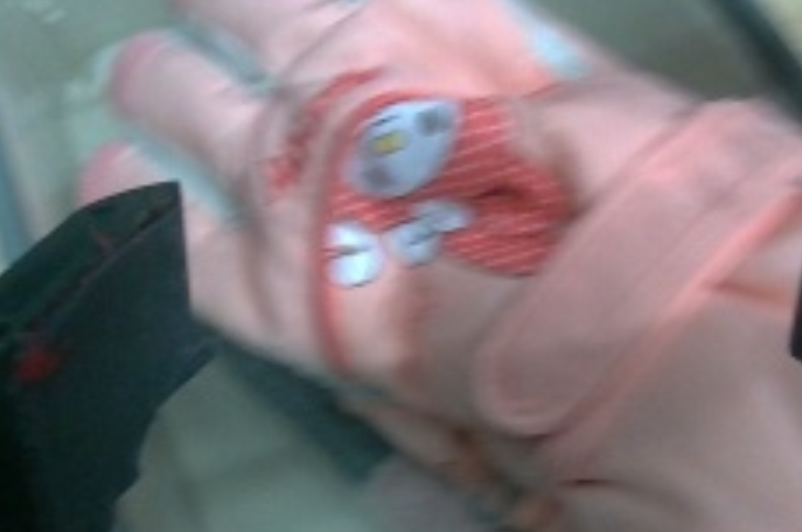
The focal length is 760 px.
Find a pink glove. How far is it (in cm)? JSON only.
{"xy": [506, 239], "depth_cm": 14.3}
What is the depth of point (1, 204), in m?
0.156
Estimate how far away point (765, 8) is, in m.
0.206
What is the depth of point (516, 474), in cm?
15.2
